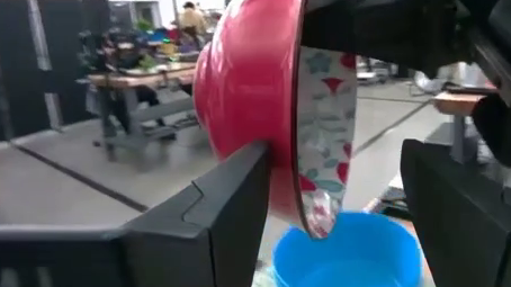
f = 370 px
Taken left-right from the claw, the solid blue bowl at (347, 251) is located 25 millimeters to the right.
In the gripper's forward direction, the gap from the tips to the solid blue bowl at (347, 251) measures 174 millimeters.
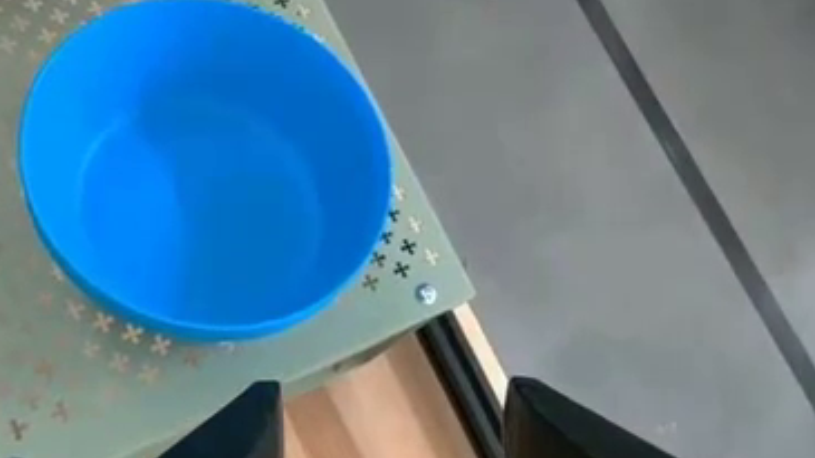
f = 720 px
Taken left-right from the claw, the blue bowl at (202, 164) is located 59 millimeters to the left.
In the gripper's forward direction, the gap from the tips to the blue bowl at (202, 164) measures 176 millimeters.
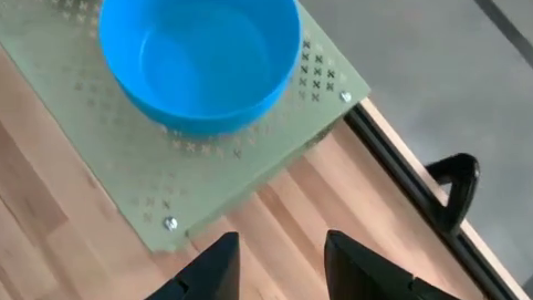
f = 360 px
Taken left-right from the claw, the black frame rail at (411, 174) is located 177 millimeters to the right.
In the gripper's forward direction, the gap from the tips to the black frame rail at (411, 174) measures 299 millimeters.
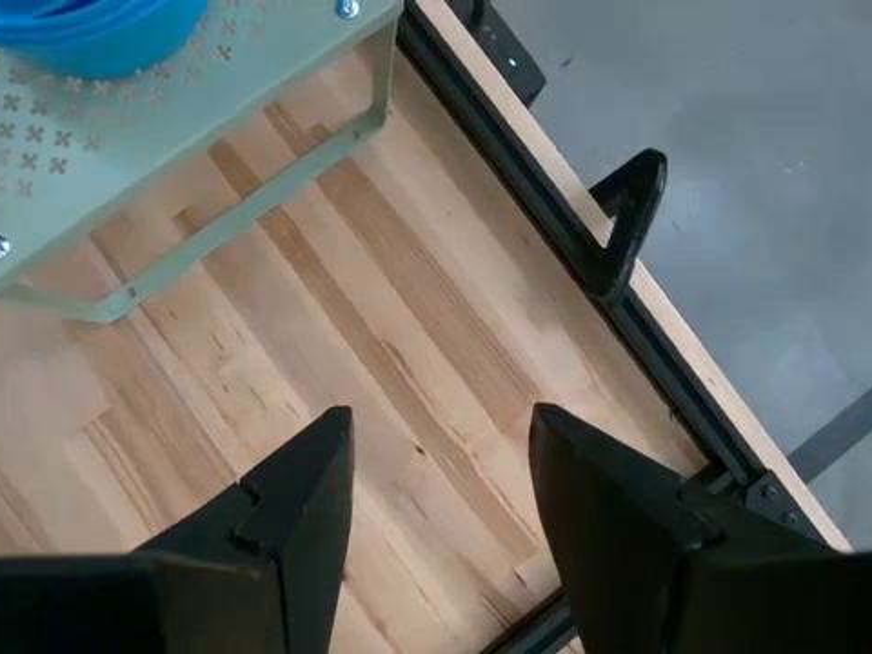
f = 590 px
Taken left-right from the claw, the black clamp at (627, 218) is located 132 millimeters to the right.
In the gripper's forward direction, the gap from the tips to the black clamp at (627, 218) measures 257 millimeters.
